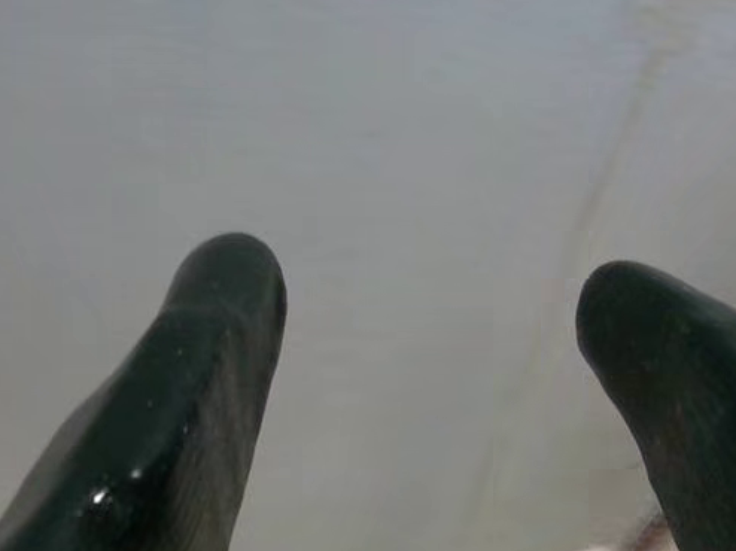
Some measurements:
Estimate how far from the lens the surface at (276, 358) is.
about 0.099 m
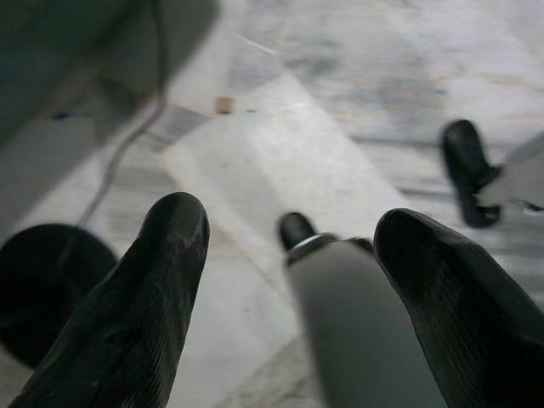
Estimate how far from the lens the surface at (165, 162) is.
about 0.637 m
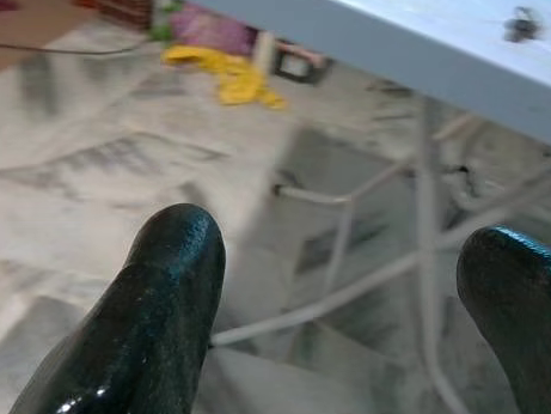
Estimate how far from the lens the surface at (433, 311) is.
about 0.776 m
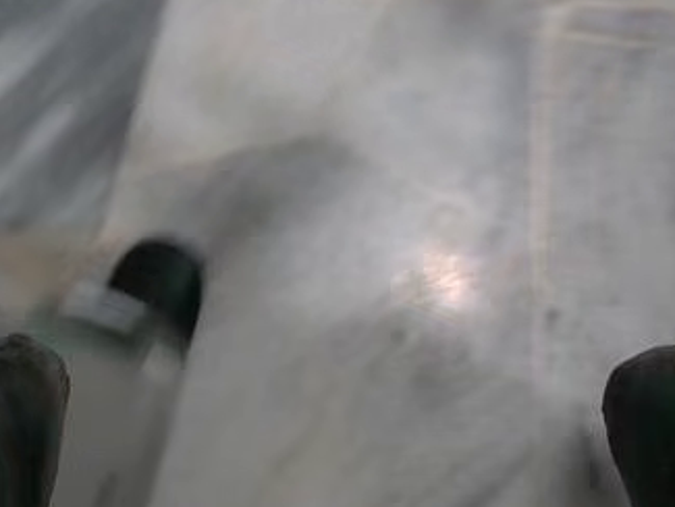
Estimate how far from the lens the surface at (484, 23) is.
about 0.656 m
